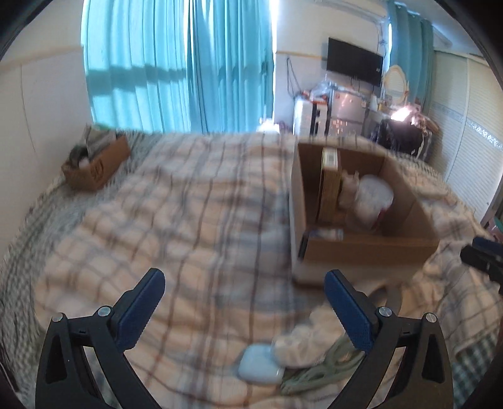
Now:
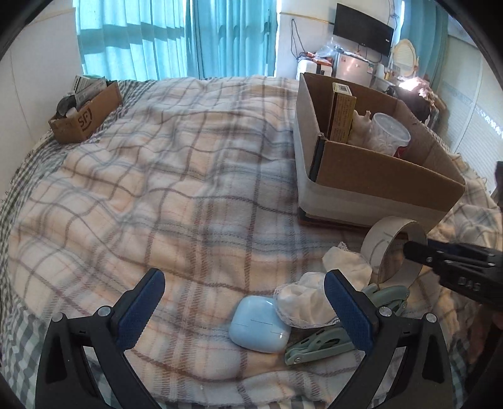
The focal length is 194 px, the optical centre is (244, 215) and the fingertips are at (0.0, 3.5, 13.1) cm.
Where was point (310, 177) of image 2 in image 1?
[298, 259]
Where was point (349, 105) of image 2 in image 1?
[336, 179]
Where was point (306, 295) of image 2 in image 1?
[294, 344]
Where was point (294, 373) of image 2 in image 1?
[288, 399]
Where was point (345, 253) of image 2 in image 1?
[327, 311]
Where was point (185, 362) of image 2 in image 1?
[205, 392]
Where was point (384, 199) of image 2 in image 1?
[363, 266]
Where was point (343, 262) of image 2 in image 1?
[324, 318]
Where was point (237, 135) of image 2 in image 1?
[240, 205]
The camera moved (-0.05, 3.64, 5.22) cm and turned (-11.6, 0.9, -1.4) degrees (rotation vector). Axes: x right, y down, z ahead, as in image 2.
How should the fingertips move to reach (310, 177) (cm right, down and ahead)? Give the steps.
Same point in image 1: (298, 259)
Lens distortion: too large to triangulate
Depth by eye ≈ 15.4 cm
Right of the camera ≈ 5.5 cm
Down from the camera ≈ -3.2 cm
Offset = (right, down, depth) − fingertips = (5.5, -3.2, 15.4) − (0.0, 3.5, 13.1) = (5.5, -6.7, 2.3) cm
Between the fingers? no
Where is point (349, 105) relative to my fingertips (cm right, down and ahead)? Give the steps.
Same point in image 1: (336, 179)
Lens distortion: too large to triangulate
Depth by eye ≈ 19.2 cm
Right of the camera ≈ 13.6 cm
Down from the camera ≈ -14.1 cm
Offset = (right, down, depth) − fingertips = (13.6, -14.1, 19.2) − (0.0, 3.5, 13.1) = (13.6, -17.6, 6.1) cm
Between the fingers? no
